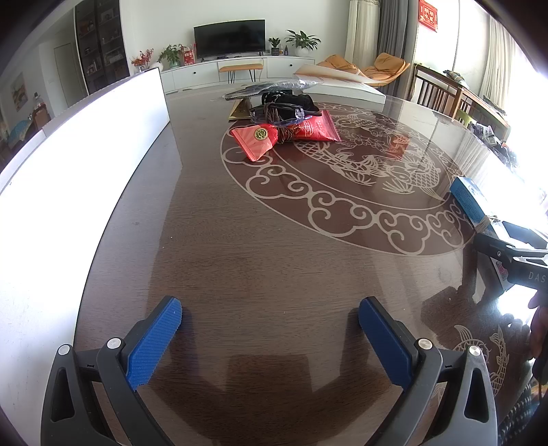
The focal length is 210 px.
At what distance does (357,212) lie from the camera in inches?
6.21

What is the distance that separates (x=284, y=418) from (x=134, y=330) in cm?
8.4

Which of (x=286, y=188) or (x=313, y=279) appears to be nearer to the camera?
(x=313, y=279)

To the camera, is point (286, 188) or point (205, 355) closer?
point (205, 355)

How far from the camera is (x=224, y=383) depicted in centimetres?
8.9

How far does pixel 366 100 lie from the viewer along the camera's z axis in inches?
14.69

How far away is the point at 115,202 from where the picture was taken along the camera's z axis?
167 mm

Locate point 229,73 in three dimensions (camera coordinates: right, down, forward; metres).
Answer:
(-0.483, -2.039, 2.031)

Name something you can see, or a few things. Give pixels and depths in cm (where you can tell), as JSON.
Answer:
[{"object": "red pouch", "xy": [313, 129], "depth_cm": 20.9}, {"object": "table", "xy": [274, 240], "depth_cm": 14.3}, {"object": "lid", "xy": [346, 86], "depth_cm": 35.7}, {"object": "white open bin wall", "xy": [86, 154]}, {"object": "clear bag", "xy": [273, 87]}, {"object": "red packet", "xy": [257, 141], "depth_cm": 19.4}]

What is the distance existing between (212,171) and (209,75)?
2.783 metres

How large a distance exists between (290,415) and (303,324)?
52mm

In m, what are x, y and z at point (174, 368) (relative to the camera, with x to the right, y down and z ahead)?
(-0.052, 0.073, 0.092)

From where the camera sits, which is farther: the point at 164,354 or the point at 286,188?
the point at 286,188

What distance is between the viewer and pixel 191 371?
0.092m

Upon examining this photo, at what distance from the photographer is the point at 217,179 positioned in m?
0.182

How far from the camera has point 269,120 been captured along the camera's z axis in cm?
22.5

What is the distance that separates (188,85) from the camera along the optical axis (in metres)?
2.077

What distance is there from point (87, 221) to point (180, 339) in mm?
123
